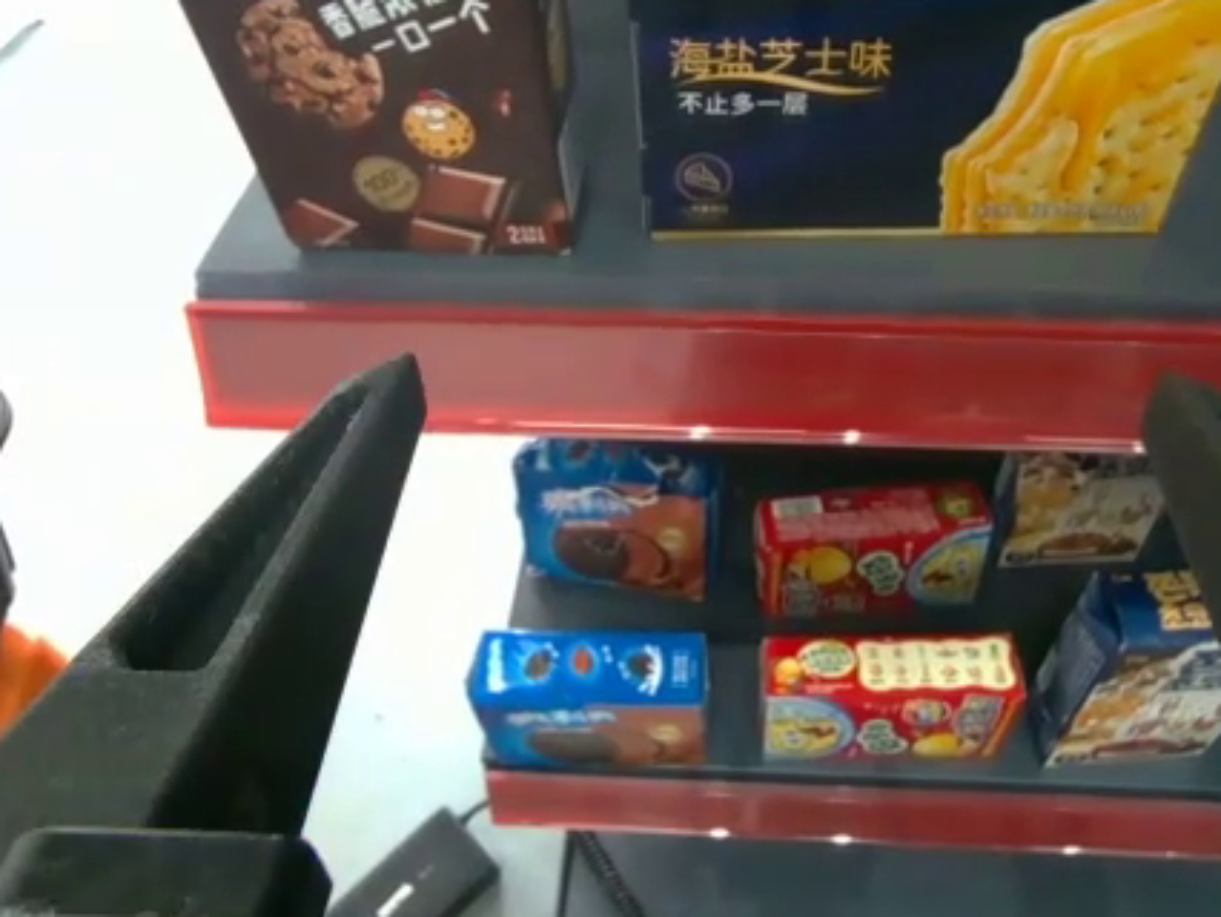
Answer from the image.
The length of the cookie box @ (884, 694) is about one hundred forty-six millimetres.
In this image, the depth of the cookie box @ (884, 694) is roughly five hundred twenty-four millimetres.
Measured from the camera, the dark blue cracker box @ (1139, 697) is five hundred eleven millimetres away.
